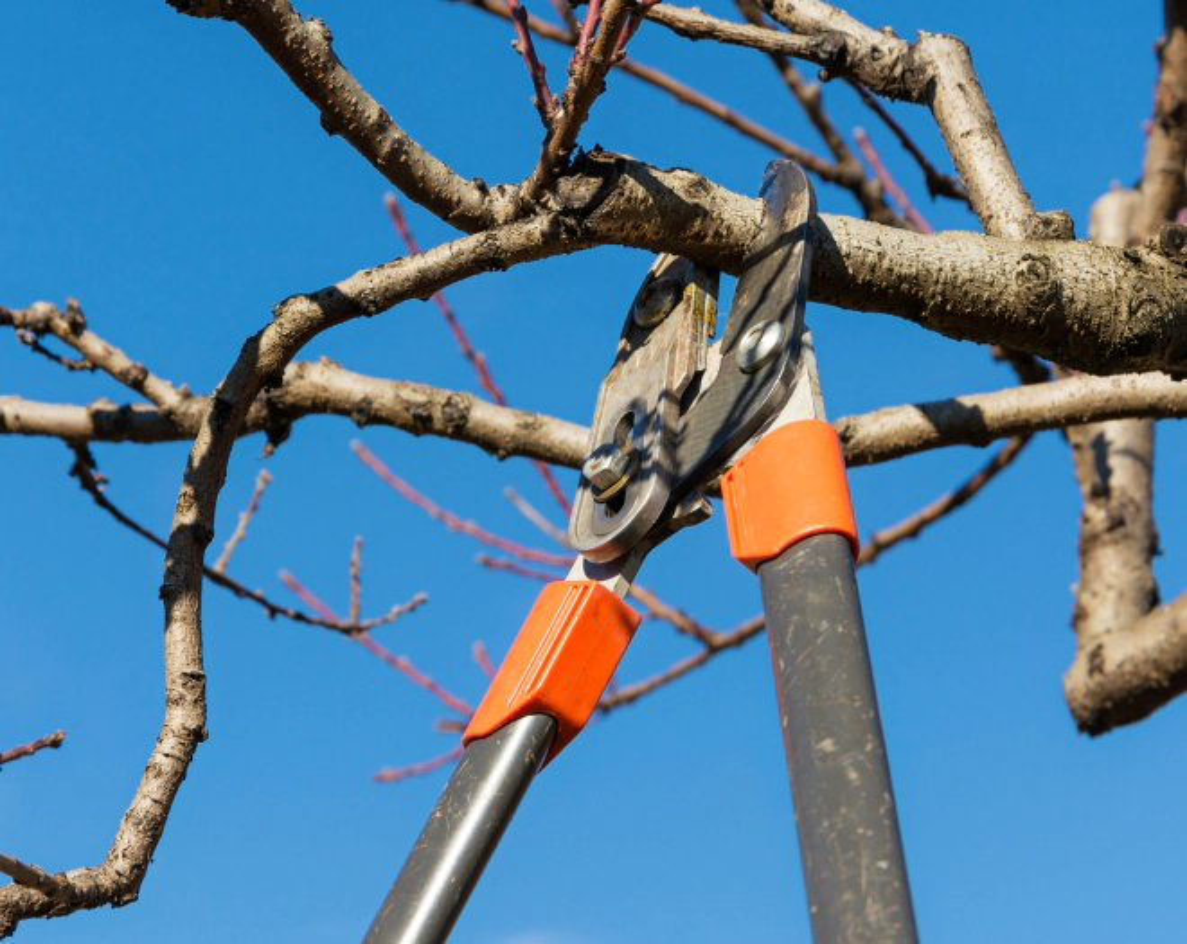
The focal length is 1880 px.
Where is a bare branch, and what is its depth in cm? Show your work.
Position in the image: (218, 576)
Edges: (71, 472), (387, 623)
Span in the image = √((387 − 71)² + (623 − 472)²) = 350 px
Real span ≈ 17.5 cm
Depth = focal length × real span / span in the image = 1880 × 17.5 / 350 = 94.0 cm
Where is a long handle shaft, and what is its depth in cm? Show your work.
Position in the image: (835, 747)
Edges: (803, 542), (867, 941)
Span in the image = √((867 − 803)² + (941 − 542)²) = 404 px
Real span ≈ 11.9 cm
Depth = focal length × real span / span in the image = 1880 × 11.9 / 404 = 55.4 cm
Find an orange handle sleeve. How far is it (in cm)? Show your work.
Position in the image: (560, 660)
Edges: (468, 743), (612, 594)
Span in the image = √((612 − 468)² + (743 − 594)²) = 207 px
Real span ≈ 7.0 cm
Depth = focal length × real span / span in the image = 1880 × 7.0 / 207 = 63.6 cm
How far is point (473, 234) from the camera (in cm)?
67.1
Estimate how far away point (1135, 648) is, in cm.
108.7
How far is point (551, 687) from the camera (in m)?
0.627
